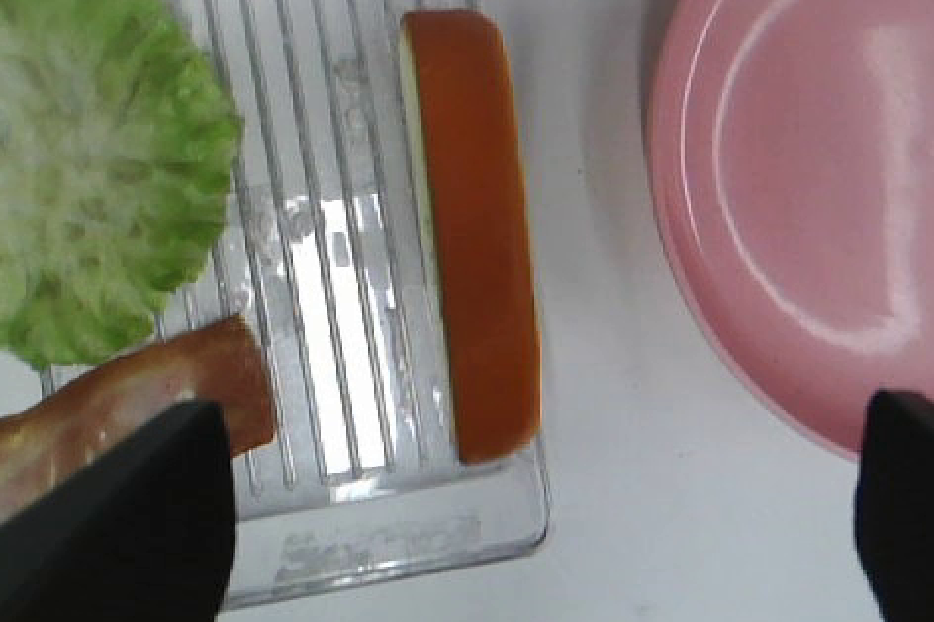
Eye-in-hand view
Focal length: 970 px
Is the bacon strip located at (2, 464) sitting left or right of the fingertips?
left
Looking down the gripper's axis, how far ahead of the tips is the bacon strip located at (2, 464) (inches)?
4.1
